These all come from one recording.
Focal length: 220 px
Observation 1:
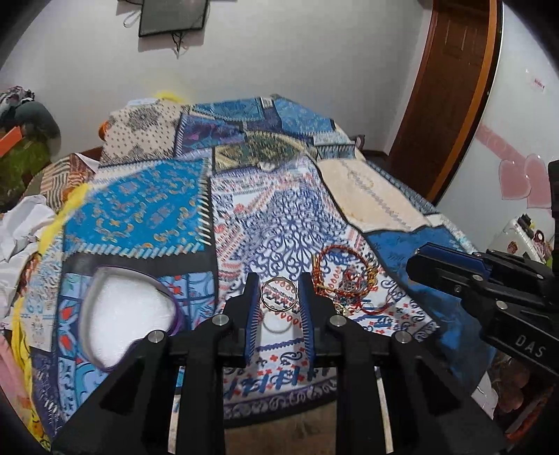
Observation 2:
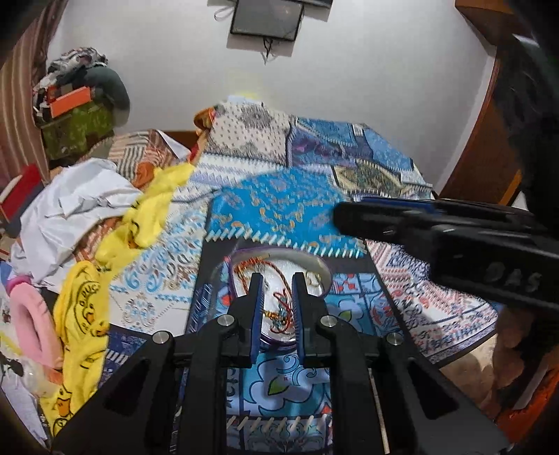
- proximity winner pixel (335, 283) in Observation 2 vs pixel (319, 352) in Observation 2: pixel (319, 352) in Observation 2
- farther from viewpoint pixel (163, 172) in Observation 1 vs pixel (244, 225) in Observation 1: pixel (163, 172) in Observation 1
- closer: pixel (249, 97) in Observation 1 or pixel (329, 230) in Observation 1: pixel (329, 230) in Observation 1
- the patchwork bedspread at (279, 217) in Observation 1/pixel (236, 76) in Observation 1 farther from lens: pixel (236, 76) in Observation 1
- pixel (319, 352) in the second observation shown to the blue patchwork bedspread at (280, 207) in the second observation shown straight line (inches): 10.0
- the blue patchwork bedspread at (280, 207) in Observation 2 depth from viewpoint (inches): 12.1
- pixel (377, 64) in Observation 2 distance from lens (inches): 42.4
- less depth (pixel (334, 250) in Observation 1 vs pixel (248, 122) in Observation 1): pixel (334, 250) in Observation 1
